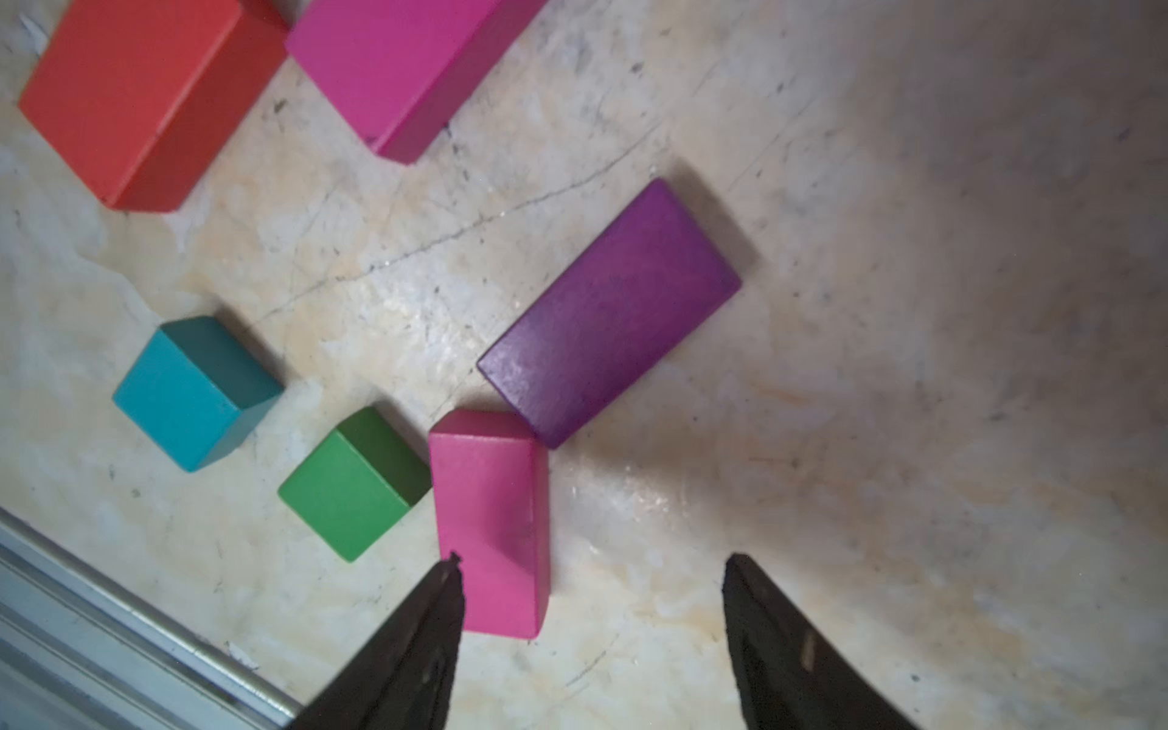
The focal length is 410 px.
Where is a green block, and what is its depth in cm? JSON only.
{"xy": [354, 483], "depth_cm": 11.3}
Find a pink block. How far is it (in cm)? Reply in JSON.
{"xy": [490, 525], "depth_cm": 10.8}
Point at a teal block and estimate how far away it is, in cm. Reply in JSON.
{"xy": [195, 392], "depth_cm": 11.2}
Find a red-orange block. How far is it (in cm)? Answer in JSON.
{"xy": [145, 95], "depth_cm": 9.4}
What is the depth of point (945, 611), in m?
0.118
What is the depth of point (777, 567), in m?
0.121
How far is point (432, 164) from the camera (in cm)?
10.5
